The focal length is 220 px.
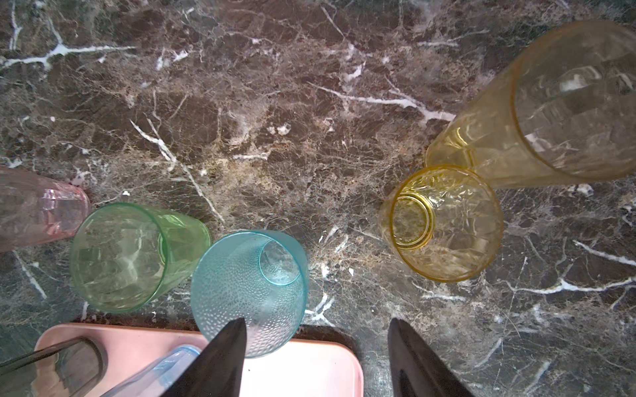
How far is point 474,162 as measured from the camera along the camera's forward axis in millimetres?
167

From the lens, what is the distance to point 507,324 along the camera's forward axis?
24.7cm

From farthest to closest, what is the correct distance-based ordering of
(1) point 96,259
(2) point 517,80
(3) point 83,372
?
(3) point 83,372 → (1) point 96,259 → (2) point 517,80

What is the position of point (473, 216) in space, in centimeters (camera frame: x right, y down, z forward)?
(12.7, 0.8, 17.9)

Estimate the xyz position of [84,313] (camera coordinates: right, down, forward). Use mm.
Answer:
(-283, 124, 274)

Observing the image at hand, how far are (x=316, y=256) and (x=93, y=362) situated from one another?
0.27 m

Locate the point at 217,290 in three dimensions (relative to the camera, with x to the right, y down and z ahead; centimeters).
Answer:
(-7.3, 6.0, 16.8)

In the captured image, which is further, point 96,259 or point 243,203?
point 243,203

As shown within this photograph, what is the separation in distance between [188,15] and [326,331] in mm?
402

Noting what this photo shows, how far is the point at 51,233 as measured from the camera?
246 millimetres

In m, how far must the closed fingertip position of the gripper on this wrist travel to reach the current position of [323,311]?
0.18

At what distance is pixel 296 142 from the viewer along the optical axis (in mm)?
269

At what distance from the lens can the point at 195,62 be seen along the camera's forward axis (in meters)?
0.28

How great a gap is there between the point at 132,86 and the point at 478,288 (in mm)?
475

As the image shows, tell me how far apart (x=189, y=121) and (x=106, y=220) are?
14.1cm

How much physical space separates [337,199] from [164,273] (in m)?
0.18

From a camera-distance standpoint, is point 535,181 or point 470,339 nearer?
point 535,181

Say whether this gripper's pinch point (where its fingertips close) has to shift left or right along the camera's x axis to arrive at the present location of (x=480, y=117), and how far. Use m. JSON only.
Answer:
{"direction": "right", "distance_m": 0.110}

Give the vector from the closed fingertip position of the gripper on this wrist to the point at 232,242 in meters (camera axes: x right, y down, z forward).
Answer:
(-0.058, -0.026, 0.067)

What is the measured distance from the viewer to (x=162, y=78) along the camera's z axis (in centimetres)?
28.1

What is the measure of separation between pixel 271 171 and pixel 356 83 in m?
0.14

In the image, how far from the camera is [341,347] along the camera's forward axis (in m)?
0.24

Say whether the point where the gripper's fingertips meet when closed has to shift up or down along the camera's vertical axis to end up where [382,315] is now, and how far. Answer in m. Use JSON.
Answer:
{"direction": "down", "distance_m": 0.067}

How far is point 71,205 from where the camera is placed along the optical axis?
0.843ft

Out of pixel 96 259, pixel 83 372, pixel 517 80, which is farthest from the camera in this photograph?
pixel 83 372

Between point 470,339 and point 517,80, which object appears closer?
point 517,80

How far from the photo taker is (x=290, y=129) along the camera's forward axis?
270 mm
